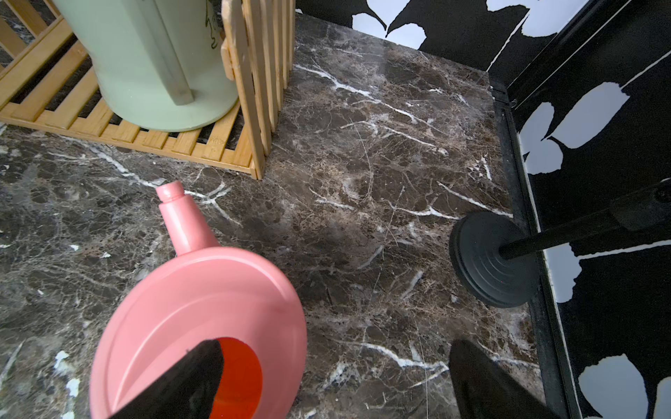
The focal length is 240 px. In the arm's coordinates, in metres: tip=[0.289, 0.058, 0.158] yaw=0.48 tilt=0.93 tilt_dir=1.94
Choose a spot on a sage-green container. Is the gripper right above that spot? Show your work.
Sage-green container: at (152, 42)
Spot straight below the gripper: (309, 343)
Error right in the picture ≈ -0.143 m
Error up in the picture ≈ 0.198 m
Picture right, in the arm's axes = (cos(yaw), sin(yaw)) = (cos(0.48), sin(0.48)) = (0.887, 0.462)
Picture up, in the arm's axes = (-sin(yaw), cos(yaw)) = (-0.462, 0.887)
Move = error right * picture right + error up * picture up = -0.143 * (0.887, 0.462) + 0.198 * (-0.462, 0.887) = (-0.218, 0.110) m
Goal = tip + move = (0.289, 0.058) + (-0.218, 0.110) = (0.071, 0.168) m
Length of the move = sqrt((-0.218)^2 + 0.110^2) = 0.244 m
Lined up (within 0.02 m)? 0.244 >= 0.02, so no
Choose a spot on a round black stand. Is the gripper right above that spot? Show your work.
Round black stand: at (502, 281)
Spot straight below the gripper: (309, 343)
Error right in the picture ≈ 0.218 m
Error up in the picture ≈ 0.062 m
Picture right, in the arm's axes = (cos(yaw), sin(yaw)) = (cos(0.48), sin(0.48)) = (0.887, 0.462)
Picture up, in the arm's axes = (-sin(yaw), cos(yaw)) = (-0.462, 0.887)
Move = error right * picture right + error up * picture up = 0.218 * (0.887, 0.462) + 0.062 * (-0.462, 0.887) = (0.165, 0.156) m
Goal = tip + move = (0.289, 0.058) + (0.165, 0.156) = (0.454, 0.214) m
Length of the move = sqrt(0.165^2 + 0.156^2) = 0.227 m
Lined up (within 0.02 m)? 0.227 >= 0.02, so no
